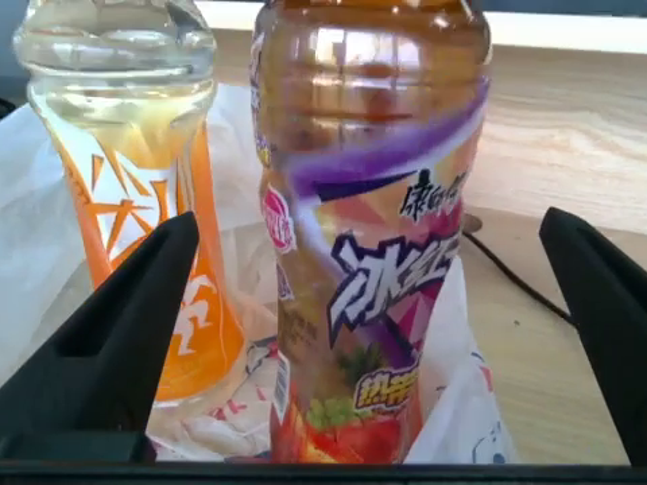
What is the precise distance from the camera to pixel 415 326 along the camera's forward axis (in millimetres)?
125

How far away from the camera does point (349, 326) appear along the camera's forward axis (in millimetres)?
120

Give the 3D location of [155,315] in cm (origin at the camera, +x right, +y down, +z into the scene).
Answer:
(-3.5, 1.5, 9.3)

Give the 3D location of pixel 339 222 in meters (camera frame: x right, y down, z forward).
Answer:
(0.003, -0.004, 0.102)

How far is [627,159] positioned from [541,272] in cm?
13.1

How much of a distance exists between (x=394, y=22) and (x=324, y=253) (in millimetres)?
54

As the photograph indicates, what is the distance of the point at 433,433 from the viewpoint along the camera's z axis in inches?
6.28

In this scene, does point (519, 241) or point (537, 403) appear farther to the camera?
point (519, 241)

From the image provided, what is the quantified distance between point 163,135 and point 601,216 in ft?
1.260

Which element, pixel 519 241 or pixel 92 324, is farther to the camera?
pixel 519 241

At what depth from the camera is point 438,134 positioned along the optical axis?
0.302 feet

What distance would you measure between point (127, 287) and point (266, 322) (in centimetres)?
17.6

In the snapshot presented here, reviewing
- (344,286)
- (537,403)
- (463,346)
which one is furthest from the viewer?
(537,403)

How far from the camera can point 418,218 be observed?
0.332 feet

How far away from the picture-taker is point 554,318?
0.926 feet

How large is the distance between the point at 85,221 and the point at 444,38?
13.9cm

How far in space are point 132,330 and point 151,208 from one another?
0.278 ft

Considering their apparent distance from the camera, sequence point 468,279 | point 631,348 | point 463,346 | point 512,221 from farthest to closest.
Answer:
point 512,221 → point 468,279 → point 463,346 → point 631,348

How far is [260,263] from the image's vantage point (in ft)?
0.964

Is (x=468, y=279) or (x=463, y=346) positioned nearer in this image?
(x=463, y=346)

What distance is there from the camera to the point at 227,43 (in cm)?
39.8

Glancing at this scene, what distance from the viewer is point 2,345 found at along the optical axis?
210mm

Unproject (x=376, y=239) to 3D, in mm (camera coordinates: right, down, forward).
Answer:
(12, -1, 103)
